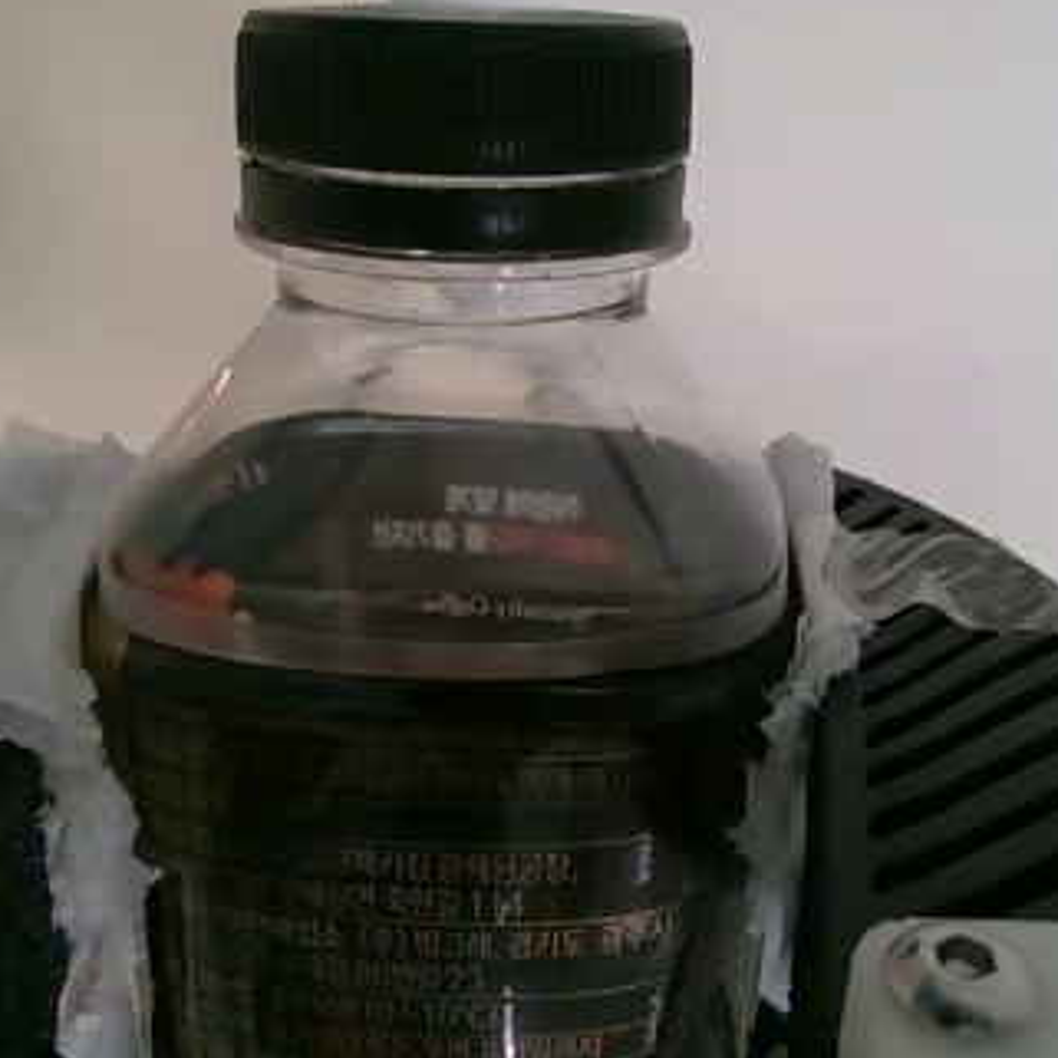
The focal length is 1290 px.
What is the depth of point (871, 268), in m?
0.760
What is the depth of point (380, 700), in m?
0.088
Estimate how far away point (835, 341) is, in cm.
82.8
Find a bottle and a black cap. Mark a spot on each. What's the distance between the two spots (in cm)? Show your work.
Bottle: at (440, 601), depth ≈ 9.1 cm
Black cap: at (351, 90), depth ≈ 9.3 cm
Gap in the image plane ≈ 3.7 cm
Depth gap = 9.3 - 9.1 = 0.2 cm
Total distance = √(gap in the image plane² + depth gap²) = √(3.7² + 0.2²) = 3.7 cm
